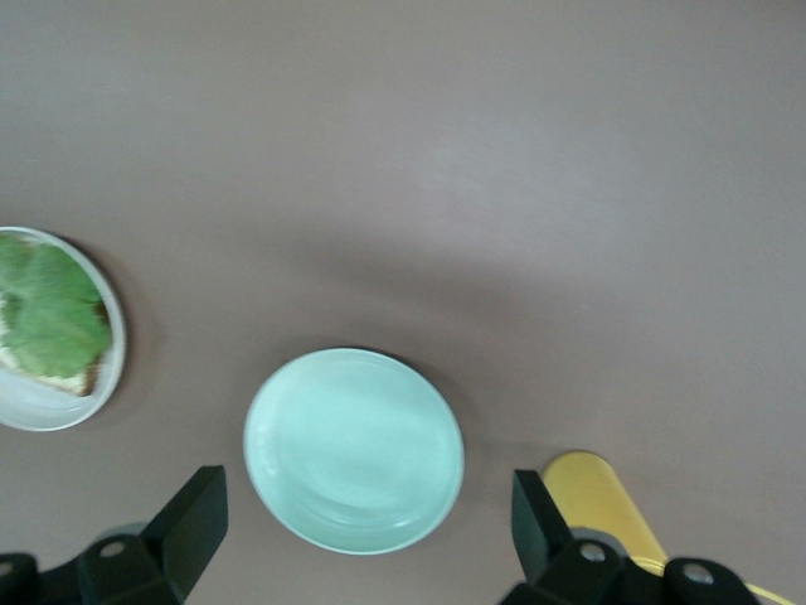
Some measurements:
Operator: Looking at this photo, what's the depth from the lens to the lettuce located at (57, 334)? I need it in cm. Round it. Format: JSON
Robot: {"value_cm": 46}
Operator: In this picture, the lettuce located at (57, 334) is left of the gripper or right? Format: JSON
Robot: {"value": "left"}
